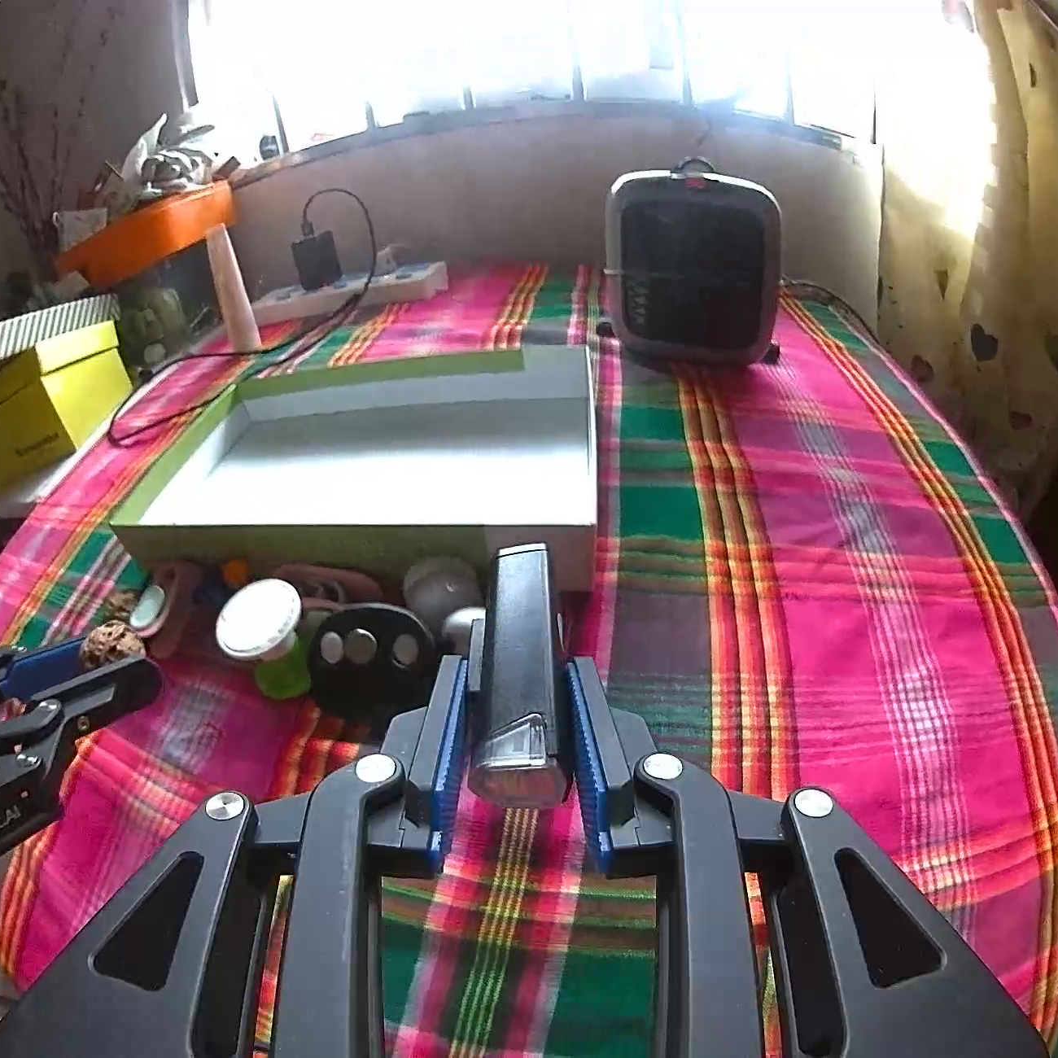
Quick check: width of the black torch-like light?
18 millimeters
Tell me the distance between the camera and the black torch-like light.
111 millimeters
